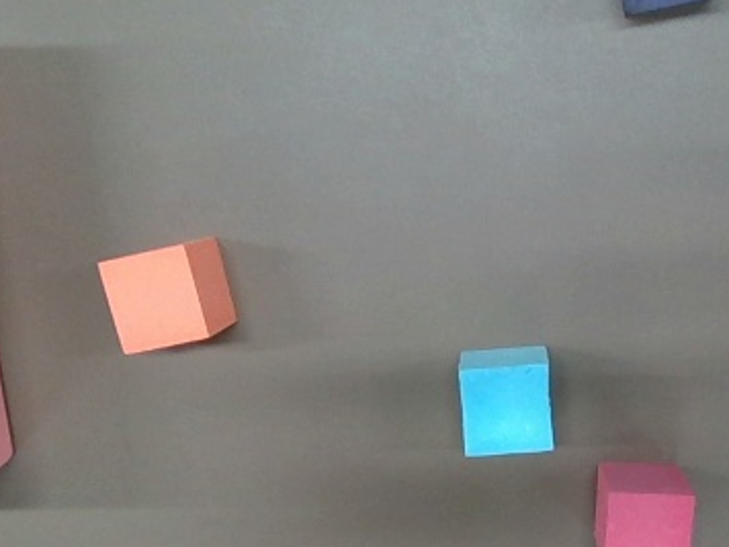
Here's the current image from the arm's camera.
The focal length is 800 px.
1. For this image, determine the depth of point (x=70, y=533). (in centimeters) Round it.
About 63 centimeters
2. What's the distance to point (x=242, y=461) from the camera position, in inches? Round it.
About 24 inches
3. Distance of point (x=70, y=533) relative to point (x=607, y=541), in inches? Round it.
About 16 inches
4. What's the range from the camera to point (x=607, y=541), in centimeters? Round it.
About 51 centimeters
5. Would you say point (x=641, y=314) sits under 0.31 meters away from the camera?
No
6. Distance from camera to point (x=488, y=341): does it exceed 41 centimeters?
Yes
